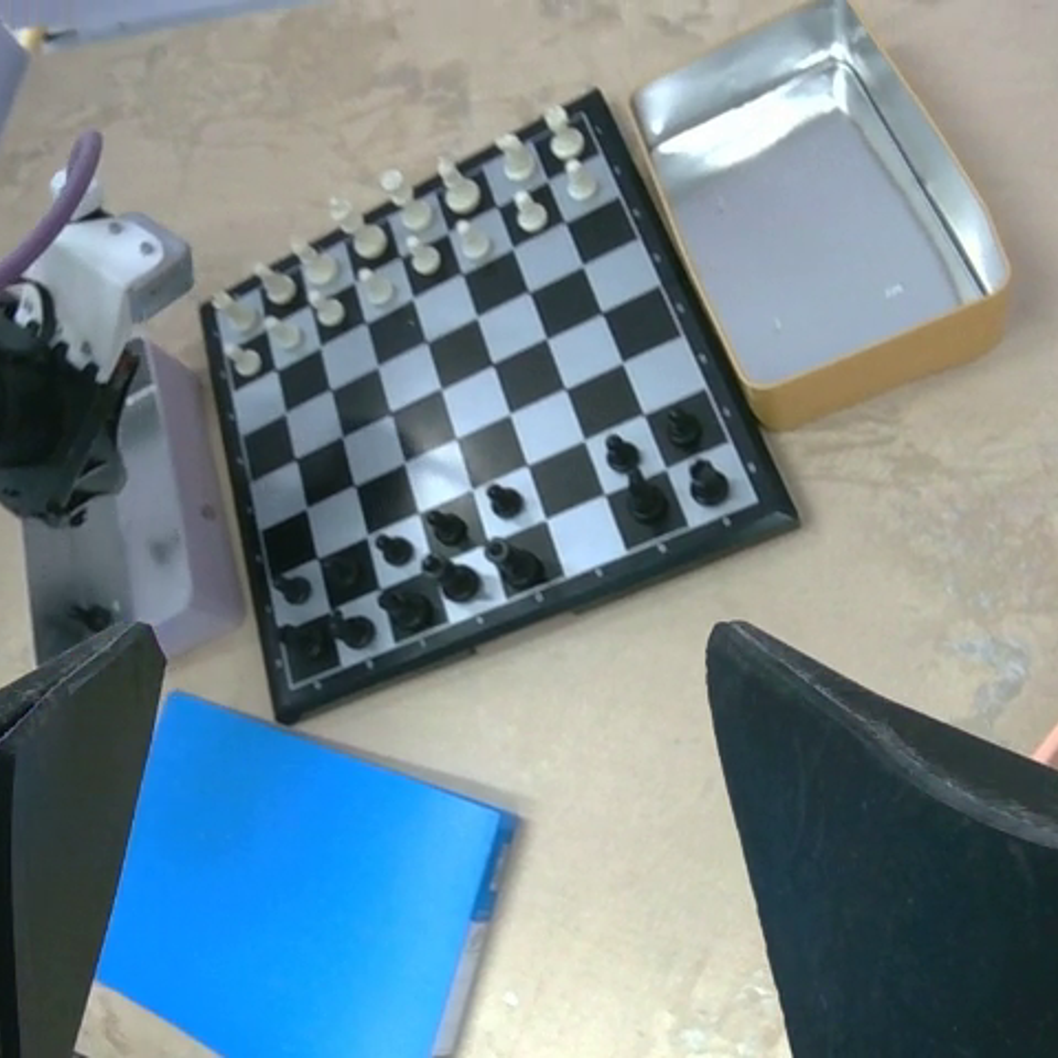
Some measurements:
Edge to edge, how wide is the board in centimeters?
=> 28 cm.
What's the length of the vector from the tray @ column 823, row 208 to the pawn @ column 530, row 214 in centimeters?
=> 15 cm.
